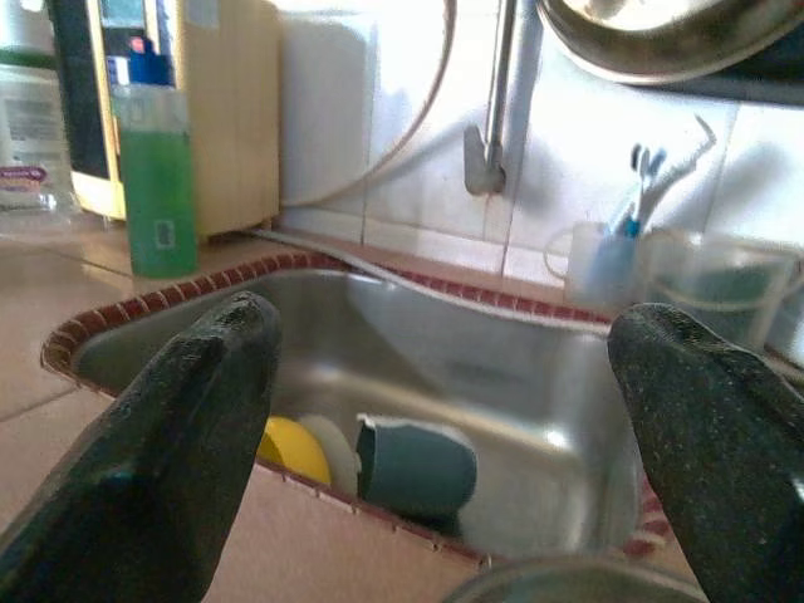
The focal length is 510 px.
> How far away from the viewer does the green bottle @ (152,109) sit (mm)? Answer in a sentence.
From the viewpoint of this photo, the green bottle @ (152,109) is 423 mm away.
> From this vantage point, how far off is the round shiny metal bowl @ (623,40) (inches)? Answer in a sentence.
In this image, the depth of the round shiny metal bowl @ (623,40) is roughly 16.7 in.
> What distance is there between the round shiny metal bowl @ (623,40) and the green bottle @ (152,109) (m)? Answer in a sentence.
In the real scene, the round shiny metal bowl @ (623,40) and the green bottle @ (152,109) are separated by 0.402 m, point to point.
